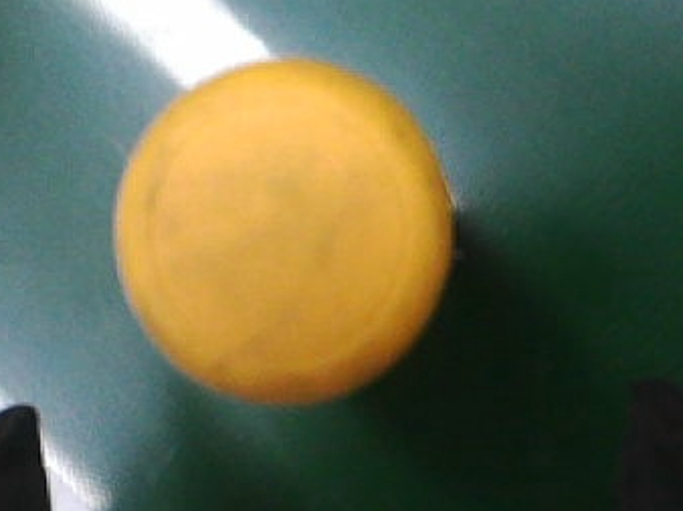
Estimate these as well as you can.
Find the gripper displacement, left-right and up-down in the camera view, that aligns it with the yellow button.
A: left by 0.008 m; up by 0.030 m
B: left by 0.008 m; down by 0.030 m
A
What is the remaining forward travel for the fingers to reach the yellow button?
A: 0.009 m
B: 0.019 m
A
